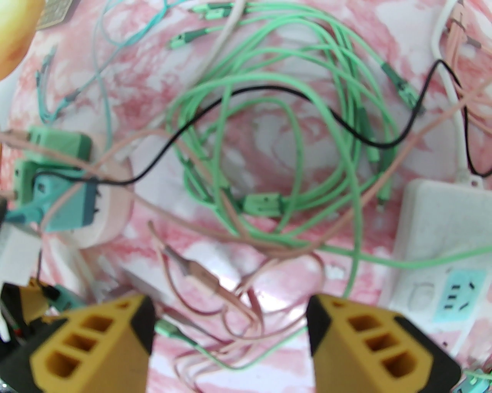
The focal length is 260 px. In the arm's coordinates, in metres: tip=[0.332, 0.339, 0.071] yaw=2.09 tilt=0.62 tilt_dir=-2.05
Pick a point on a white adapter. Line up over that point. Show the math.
White adapter: pixel (444, 218)
Where the gripper would land: (273, 269)
Error right in the image ≈ 0.098 m
Error up in the image ≈ 0.032 m
Image right, in the arm's axes = (cos(yaw), sin(yaw)) = (cos(2.09), sin(2.09)) = (-0.496, 0.868)
Image up, in the arm's axes = (-sin(yaw), cos(yaw)) = (-0.868, -0.496)
Move = error right * image right + error up * image up = 0.098 * (-0.496, 0.868) + 0.032 * (-0.868, -0.496) = (-0.076, 0.069) m
Goal = tip + move = (0.332, 0.339) + (-0.076, 0.069) = (0.256, 0.408) m
Length of the move = sqrt((-0.076)^2 + 0.069^2) = 0.103 m
Lined up to begin with (within 0.02 m)? 0.103 >= 0.02, so no
